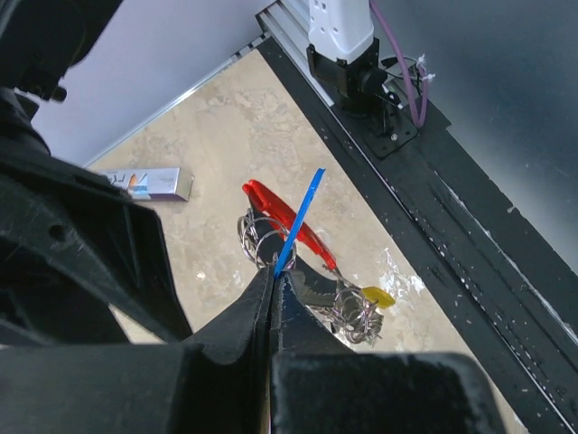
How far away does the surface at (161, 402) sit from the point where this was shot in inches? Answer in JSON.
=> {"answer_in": 1.2}
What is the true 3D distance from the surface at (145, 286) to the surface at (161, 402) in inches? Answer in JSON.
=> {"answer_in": 6.0}
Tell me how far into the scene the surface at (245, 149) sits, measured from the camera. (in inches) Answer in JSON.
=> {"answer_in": 23.9}
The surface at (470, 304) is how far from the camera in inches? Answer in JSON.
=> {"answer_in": 17.5}
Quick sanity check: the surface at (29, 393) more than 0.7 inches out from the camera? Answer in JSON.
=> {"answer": true}
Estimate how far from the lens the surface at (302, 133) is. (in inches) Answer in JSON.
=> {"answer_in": 23.0}
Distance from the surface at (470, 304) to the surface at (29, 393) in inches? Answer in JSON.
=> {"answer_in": 19.3}
